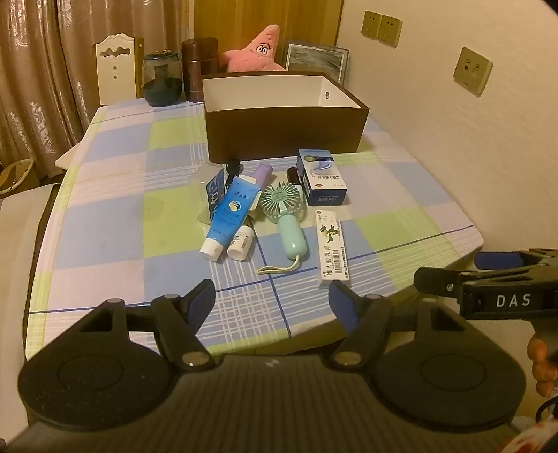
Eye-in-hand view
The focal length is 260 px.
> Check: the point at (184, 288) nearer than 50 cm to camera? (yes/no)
yes
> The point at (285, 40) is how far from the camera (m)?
0.724 m
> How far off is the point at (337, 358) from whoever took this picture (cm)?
6.0 cm
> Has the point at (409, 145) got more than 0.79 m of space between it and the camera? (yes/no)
no
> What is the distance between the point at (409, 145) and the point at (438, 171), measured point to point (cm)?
11.5 cm
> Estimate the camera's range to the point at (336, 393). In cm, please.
4.8 cm
